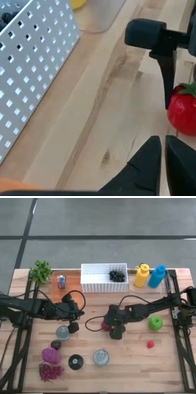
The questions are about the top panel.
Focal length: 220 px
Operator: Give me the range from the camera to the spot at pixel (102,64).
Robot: roughly 15.3 inches
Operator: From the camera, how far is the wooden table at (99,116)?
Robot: roughly 13.1 inches
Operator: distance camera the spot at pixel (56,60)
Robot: roughly 14.9 inches
